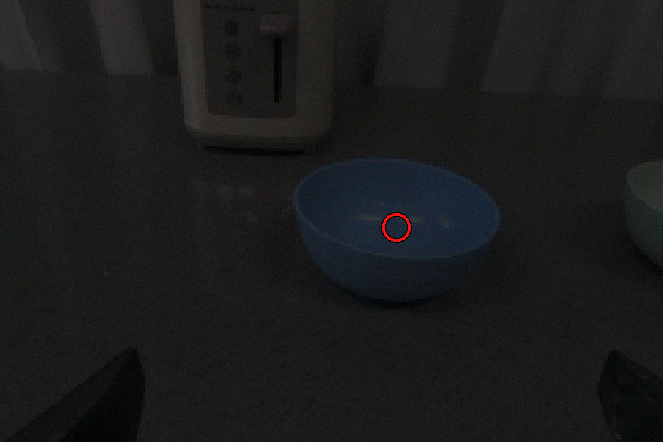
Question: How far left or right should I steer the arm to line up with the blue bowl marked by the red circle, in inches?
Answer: 2.1 right

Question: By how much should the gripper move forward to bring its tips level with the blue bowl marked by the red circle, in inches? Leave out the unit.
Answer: 11.9

